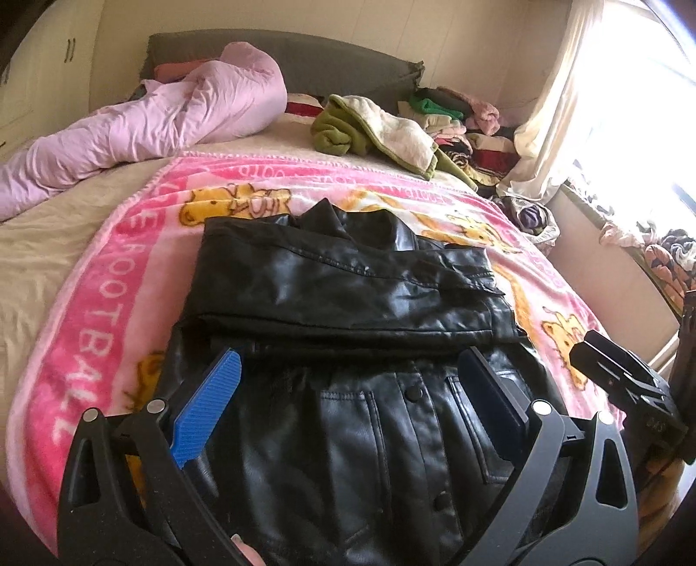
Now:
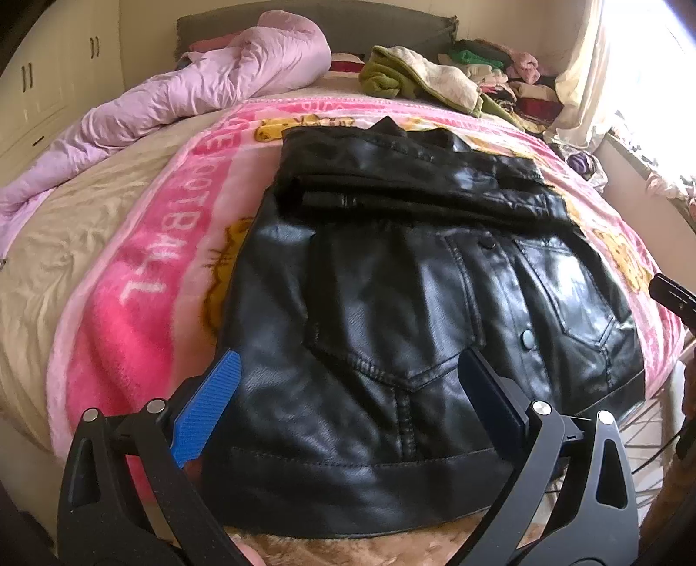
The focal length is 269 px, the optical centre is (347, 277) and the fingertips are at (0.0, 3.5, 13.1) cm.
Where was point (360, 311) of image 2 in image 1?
[267, 496]
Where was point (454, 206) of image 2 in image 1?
[382, 347]
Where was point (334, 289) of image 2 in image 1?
[241, 472]
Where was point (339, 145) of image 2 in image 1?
[256, 264]
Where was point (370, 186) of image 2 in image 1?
[285, 333]
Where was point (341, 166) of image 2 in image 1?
[255, 299]
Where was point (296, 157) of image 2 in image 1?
[205, 282]
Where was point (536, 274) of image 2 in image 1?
[465, 421]
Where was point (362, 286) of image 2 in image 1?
[269, 467]
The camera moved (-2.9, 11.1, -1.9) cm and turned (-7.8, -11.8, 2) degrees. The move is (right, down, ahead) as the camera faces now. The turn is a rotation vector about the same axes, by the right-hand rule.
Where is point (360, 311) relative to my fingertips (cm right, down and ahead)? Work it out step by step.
Match in image 1: (267, 496)
Lens distortion: too large to triangulate
Estimated depth ≈ 18.1 cm
Right of the camera = (x - centre x) · depth / focal length = (360 - 347) · 18.1 / 269 = 0.9 cm
Down from the camera = (y - centre y) · depth / focal length = (311 - 277) · 18.1 / 269 = 2.3 cm
From the fingertips = (right, down, depth) - fingertips = (0.9, 2.3, 18.1) - (0.0, 3.5, 13.1) = (0.9, -1.2, 5.0) cm
Between the fingers? no
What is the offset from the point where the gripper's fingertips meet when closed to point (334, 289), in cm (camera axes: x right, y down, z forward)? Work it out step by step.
Match in image 1: (241, 472)
Lens distortion: too large to triangulate
Estimated depth ≈ 19.2 cm
Right of the camera = (x - centre x) · depth / focal length = (334 - 347) · 19.2 / 269 = -0.9 cm
Down from the camera = (y - centre y) · depth / focal length = (289 - 277) · 19.2 / 269 = 0.9 cm
From the fingertips = (right, down, depth) - fingertips = (-0.9, 0.9, 19.2) - (0.0, 3.5, 13.1) = (-0.9, -2.6, 6.1) cm
Between the fingers? no
